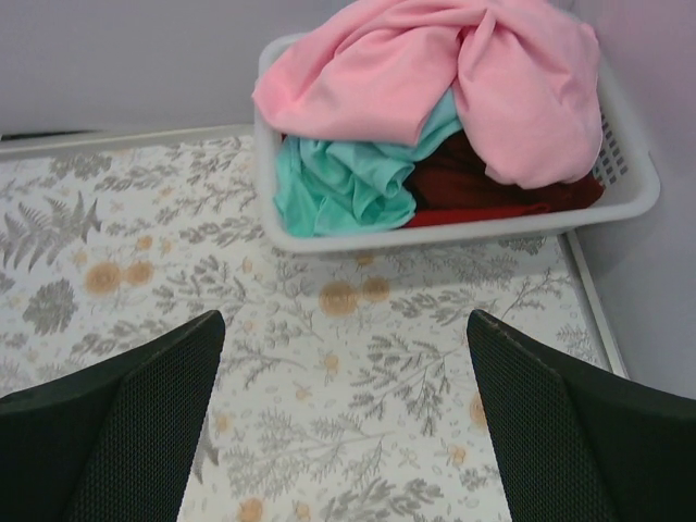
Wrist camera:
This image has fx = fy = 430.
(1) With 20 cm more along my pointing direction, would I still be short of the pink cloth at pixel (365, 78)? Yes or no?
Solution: Yes.
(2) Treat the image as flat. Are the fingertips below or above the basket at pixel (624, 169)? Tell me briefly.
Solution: The fingertips appear below the basket at pixel (624, 169) in the image.
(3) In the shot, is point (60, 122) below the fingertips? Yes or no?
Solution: No.
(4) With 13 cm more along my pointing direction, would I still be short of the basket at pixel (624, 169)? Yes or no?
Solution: Yes.
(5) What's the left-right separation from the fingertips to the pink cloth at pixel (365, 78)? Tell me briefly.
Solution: Approximately 1.4 cm to the right.
